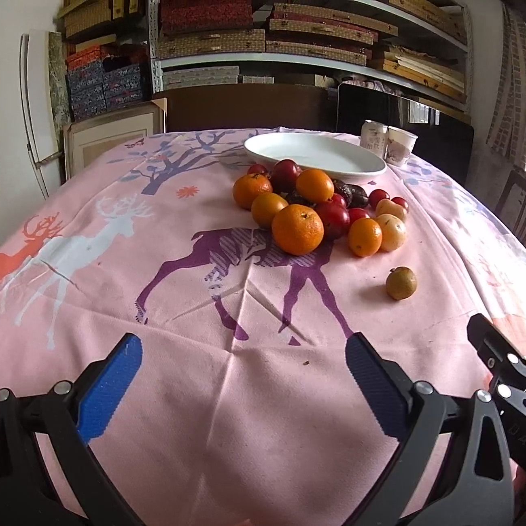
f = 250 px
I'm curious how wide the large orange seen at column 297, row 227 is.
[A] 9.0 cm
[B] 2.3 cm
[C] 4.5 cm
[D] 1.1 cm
C

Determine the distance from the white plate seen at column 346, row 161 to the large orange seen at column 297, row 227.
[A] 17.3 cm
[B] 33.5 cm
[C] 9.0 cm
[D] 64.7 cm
B

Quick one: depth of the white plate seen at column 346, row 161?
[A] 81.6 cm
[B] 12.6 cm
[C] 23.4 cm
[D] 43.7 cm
D

